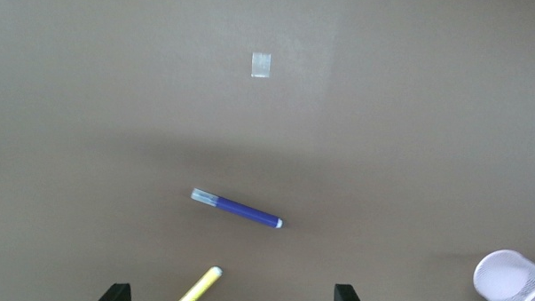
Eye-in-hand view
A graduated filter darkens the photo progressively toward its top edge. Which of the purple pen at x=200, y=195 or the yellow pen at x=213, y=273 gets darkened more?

the purple pen

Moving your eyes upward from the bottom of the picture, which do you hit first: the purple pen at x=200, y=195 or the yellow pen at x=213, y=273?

the yellow pen

